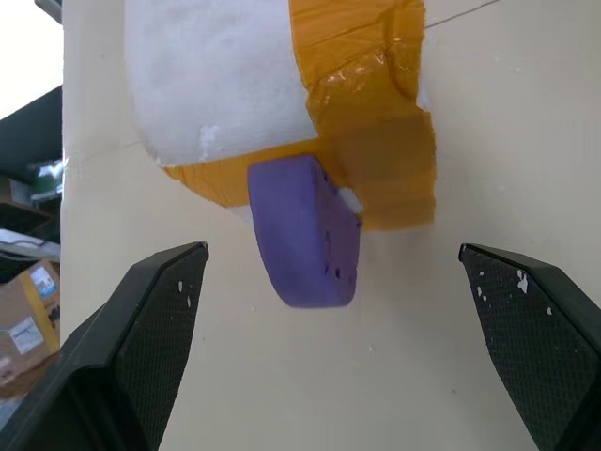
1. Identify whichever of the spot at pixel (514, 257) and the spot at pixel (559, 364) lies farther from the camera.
I'd go with the spot at pixel (514, 257).
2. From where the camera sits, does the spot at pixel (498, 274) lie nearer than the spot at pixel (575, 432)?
no
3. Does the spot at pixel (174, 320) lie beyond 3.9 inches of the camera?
no
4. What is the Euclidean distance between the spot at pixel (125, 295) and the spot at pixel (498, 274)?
They're about 3.2 inches apart.
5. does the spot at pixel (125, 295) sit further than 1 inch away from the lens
yes
